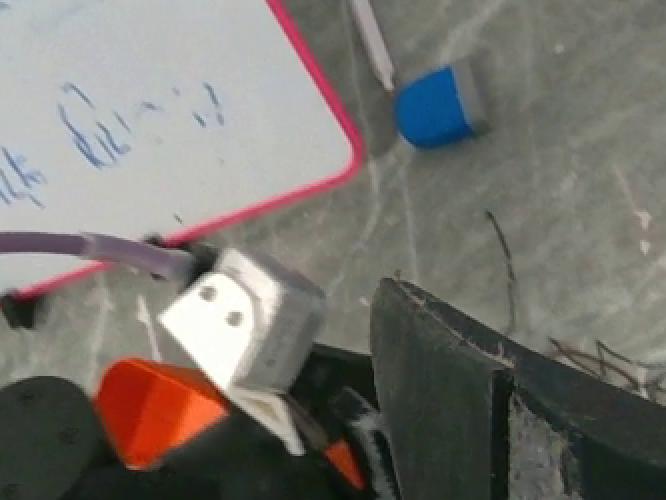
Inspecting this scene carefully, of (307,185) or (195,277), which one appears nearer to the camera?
(195,277)

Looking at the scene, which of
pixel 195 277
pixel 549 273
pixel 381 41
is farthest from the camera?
pixel 381 41

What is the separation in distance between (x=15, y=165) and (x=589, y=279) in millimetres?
378

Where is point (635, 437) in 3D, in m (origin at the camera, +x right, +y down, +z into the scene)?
(0.026, 0.016, 0.086)

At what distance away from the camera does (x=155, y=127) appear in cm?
55.0

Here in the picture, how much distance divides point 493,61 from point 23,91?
30.4 centimetres

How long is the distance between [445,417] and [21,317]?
0.608 metres

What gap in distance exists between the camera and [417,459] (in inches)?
5.10

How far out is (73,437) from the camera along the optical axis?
29.2 centimetres

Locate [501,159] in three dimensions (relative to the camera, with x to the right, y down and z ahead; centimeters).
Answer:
(9.7, -5.5, 54.8)

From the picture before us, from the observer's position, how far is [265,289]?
306mm

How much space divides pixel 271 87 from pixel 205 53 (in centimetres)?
4.5

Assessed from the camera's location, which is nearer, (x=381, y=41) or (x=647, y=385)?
(x=647, y=385)

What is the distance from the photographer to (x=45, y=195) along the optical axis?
1.975ft

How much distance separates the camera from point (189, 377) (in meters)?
0.571

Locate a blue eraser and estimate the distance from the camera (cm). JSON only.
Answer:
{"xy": [439, 103], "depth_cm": 55.0}

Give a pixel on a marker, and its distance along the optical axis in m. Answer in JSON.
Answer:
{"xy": [369, 29], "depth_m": 0.601}

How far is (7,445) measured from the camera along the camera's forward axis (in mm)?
288

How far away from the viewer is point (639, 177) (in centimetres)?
51.2
